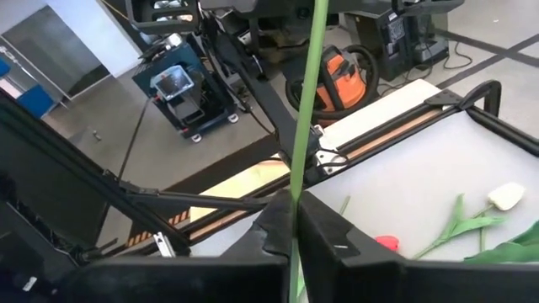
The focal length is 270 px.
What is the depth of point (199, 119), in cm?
282.1
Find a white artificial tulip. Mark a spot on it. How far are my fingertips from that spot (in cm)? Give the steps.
Where the fingertips would meet: pixel (297, 199), depth ≈ 10.9 cm
White artificial tulip: pixel (506, 196), depth ≈ 42.5 cm
Ahead = object depth − fingertip depth = 42.5 − 10.9 = 31.6 cm
Right of the fingertips ≈ 36.1 cm
Down from the fingertips ≈ 5.0 cm
Total distance = √(ahead² + right² + down²) = √(31.6² + 36.1² + 5.0²) = 48.2 cm
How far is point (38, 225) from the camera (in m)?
0.621
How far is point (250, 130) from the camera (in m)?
2.495
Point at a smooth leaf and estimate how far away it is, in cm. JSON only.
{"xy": [470, 224], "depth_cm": 43.1}
